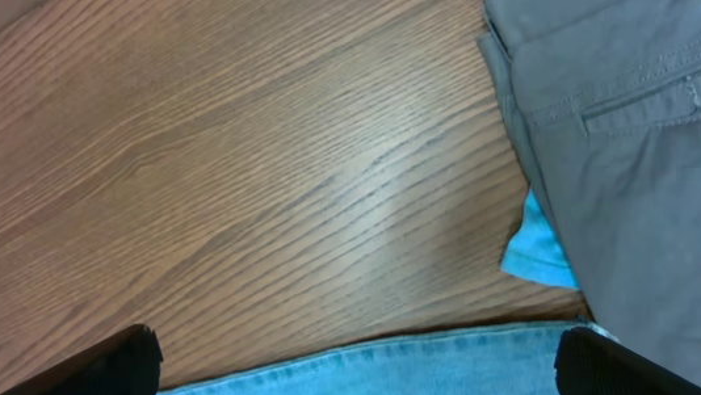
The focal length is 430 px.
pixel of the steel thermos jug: not in the image
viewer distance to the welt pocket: 26.6 centimetres
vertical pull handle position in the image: vertical pull handle not found
